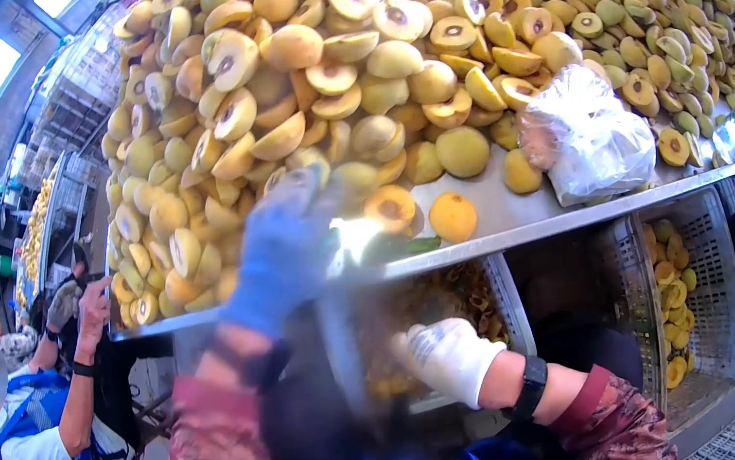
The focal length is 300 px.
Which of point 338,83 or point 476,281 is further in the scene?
point 476,281

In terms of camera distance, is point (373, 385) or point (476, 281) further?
point (476, 281)

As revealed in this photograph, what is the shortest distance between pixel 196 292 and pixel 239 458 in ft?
0.959

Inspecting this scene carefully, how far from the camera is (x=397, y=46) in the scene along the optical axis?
31.6 cm

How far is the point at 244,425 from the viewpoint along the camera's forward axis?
21.0 centimetres

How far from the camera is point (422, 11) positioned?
1.078 feet

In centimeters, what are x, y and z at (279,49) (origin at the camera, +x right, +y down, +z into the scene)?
(-10.3, -20.8, 28.7)

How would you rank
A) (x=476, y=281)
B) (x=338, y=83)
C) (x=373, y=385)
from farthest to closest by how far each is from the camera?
1. (x=476, y=281)
2. (x=373, y=385)
3. (x=338, y=83)

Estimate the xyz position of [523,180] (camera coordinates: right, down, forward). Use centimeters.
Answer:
(20.8, -7.0, 35.8)

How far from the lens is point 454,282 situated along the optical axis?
619mm

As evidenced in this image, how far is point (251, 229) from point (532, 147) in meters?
0.338

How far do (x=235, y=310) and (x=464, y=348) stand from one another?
0.222 metres

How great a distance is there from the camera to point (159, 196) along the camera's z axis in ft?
1.360

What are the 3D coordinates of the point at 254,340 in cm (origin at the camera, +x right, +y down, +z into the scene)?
(-10.3, 9.6, 24.0)

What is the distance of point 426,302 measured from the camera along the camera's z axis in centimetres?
63.8

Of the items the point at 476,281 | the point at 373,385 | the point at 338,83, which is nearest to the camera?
the point at 338,83

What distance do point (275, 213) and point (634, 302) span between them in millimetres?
714

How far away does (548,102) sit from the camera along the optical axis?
270 mm

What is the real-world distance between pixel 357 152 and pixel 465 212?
15.7 cm

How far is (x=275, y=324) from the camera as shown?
25.0 centimetres

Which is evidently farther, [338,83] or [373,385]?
[373,385]

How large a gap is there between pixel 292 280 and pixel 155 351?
768 mm

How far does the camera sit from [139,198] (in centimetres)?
39.0
